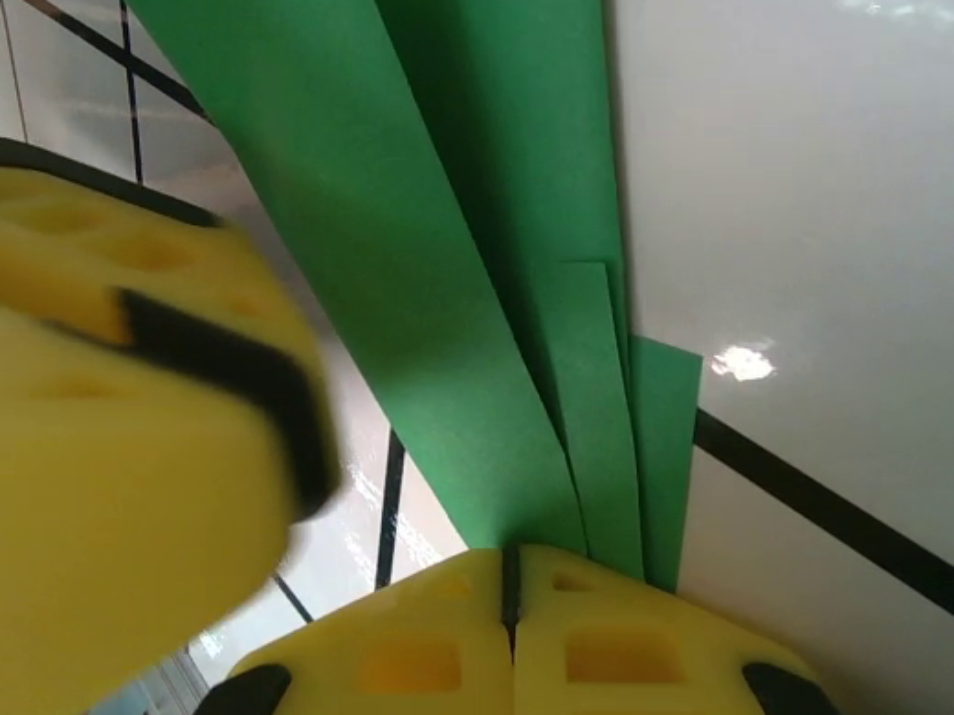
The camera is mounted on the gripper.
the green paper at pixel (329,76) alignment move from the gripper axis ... left by 2 centimeters, up by 6 centimeters
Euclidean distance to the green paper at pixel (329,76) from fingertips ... 7 centimeters
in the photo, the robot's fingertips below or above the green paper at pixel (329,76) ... below
